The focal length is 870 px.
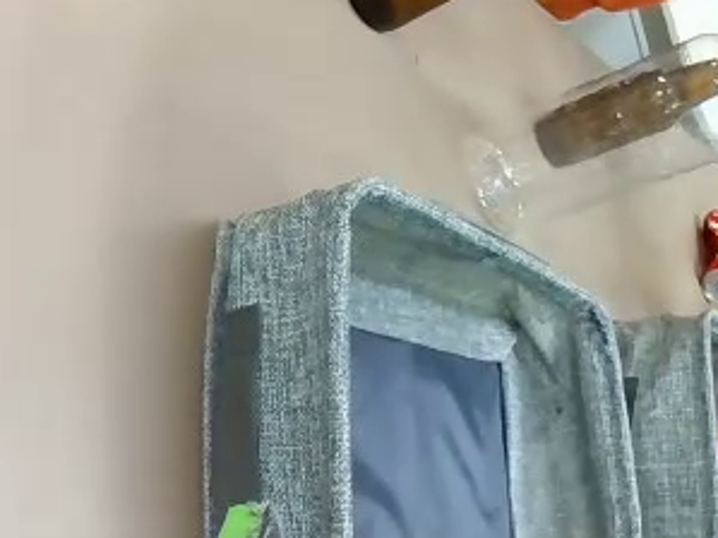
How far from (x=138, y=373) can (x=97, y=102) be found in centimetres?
12.3

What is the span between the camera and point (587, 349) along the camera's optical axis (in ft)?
1.798

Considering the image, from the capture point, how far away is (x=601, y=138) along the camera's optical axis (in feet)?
1.802

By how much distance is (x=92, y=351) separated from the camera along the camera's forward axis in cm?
33.8

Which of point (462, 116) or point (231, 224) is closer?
point (231, 224)

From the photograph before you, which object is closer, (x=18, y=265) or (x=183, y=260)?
(x=18, y=265)

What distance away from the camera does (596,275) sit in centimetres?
74.9

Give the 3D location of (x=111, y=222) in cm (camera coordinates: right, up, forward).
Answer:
(-10.6, 2.0, 36.4)

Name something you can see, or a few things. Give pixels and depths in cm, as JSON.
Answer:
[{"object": "Bottle basket", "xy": [294, 409], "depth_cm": 33.5}]

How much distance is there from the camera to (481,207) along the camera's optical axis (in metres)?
0.615

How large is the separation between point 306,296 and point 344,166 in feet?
0.576

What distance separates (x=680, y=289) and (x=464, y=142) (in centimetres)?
43.4

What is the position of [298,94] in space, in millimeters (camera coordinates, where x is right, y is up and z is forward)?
(-34, 99, 487)

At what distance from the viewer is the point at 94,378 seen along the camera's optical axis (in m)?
0.336

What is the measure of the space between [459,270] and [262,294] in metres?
0.153

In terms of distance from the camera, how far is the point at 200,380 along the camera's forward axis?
37.7 cm

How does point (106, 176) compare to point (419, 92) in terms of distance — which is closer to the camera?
point (106, 176)

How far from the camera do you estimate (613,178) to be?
1.824ft
